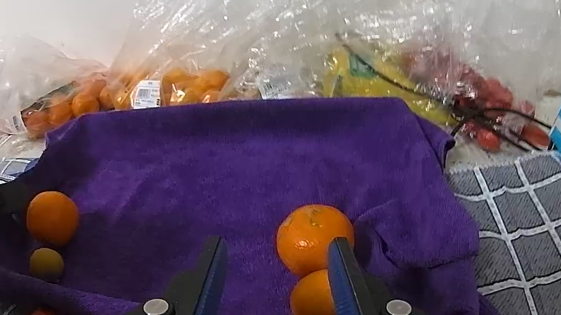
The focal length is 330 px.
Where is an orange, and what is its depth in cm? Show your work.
Pixel: (304, 236)
Edges: (283, 263), (341, 211)
Size in pixels = sqrt((341 - 283)^2 + (263 - 211)^2) = 78 px
Physical size: about 4.1 cm
Depth = focal length * physical size / size in pixels = 330 * 4.1 / 78 = 17.3 cm
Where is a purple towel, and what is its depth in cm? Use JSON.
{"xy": [153, 180], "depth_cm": 26.3}
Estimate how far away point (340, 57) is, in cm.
30.3
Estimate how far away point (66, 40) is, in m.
0.430
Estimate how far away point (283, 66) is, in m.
0.316
